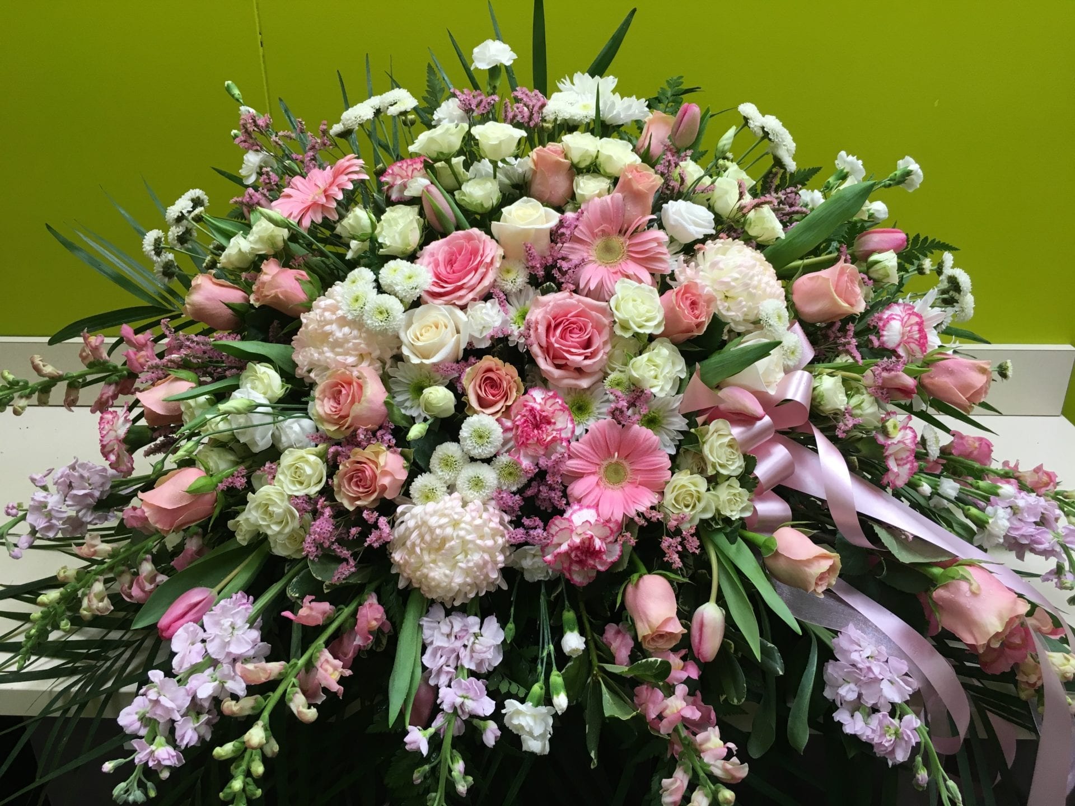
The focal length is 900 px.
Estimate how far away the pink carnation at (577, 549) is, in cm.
78.5
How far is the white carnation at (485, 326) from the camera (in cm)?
83.2
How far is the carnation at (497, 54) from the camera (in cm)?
97.0
